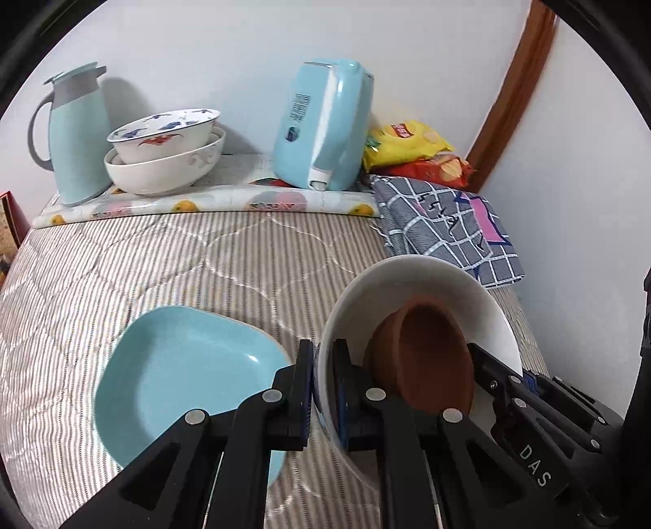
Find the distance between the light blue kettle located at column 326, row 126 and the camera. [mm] 246
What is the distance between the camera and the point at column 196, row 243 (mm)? 271
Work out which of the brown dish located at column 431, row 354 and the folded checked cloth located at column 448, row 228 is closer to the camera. brown dish
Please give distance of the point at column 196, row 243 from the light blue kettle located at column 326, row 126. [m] 0.205
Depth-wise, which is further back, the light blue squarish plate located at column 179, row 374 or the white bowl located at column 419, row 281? light blue squarish plate
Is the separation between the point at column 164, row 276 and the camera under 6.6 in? Nope
